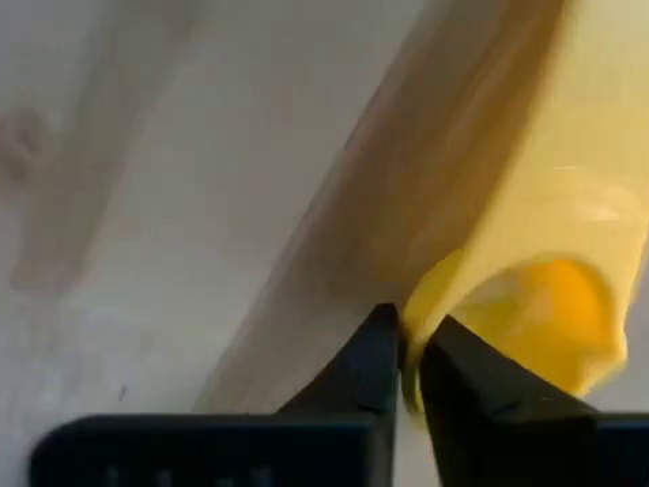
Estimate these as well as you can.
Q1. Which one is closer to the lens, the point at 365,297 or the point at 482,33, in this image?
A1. point at 482,33

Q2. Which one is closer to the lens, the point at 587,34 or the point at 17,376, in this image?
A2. point at 587,34

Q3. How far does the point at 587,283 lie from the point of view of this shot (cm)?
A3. 10.1

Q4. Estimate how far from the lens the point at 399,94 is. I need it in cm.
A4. 8.9

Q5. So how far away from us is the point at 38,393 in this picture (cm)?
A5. 10.6

